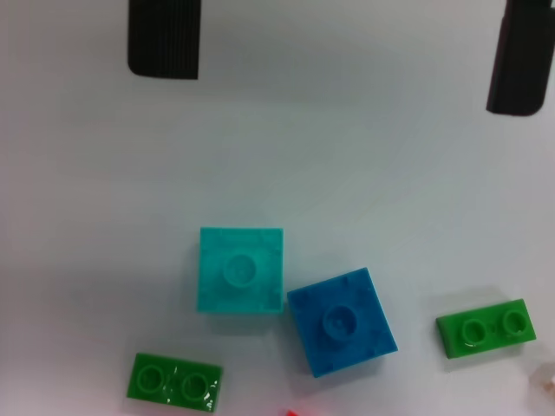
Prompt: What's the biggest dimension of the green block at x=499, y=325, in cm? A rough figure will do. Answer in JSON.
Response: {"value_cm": 3}

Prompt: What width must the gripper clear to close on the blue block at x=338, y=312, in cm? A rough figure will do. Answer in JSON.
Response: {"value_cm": 3}

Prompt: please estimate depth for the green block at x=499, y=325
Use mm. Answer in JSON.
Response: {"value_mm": 195}

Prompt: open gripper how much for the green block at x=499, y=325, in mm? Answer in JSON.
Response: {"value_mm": 15}

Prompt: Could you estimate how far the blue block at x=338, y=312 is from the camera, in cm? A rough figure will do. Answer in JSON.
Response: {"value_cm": 19}

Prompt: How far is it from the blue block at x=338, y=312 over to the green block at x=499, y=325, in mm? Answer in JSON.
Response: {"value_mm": 59}

